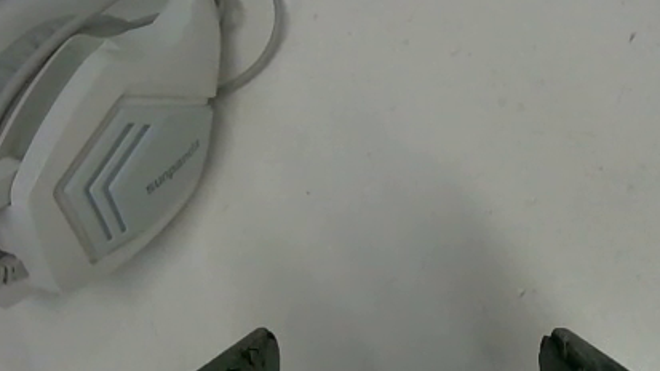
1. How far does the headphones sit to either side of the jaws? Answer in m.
Left: 0.117 m.
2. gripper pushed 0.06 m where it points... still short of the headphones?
Yes.
